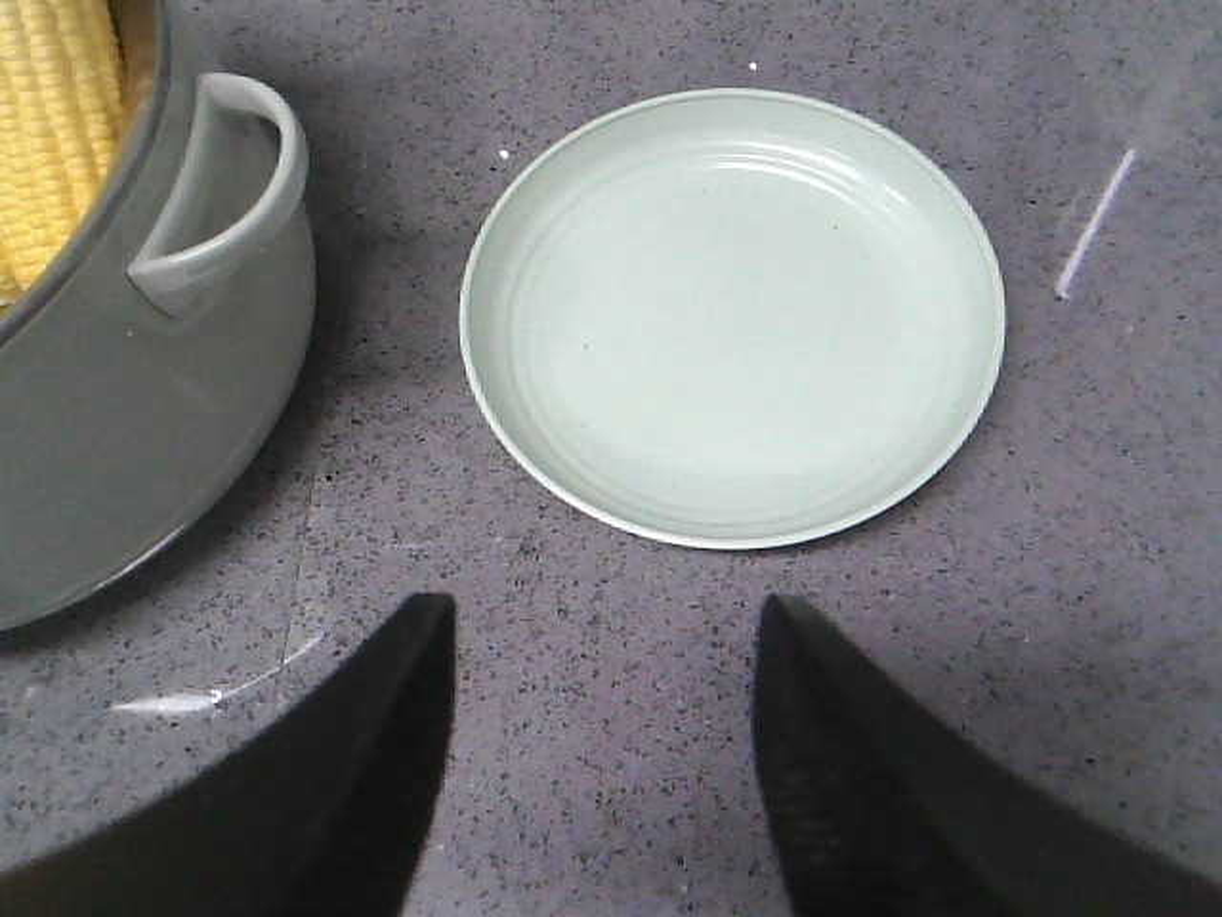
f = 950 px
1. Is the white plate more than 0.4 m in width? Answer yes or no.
no
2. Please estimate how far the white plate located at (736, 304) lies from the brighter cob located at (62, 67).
The brighter cob located at (62, 67) lies at a distance from the white plate located at (736, 304) of about 0.233 m.
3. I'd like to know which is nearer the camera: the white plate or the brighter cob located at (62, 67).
Between the white plate and the brighter cob located at (62, 67), the one closer to the camera is the brighter cob.
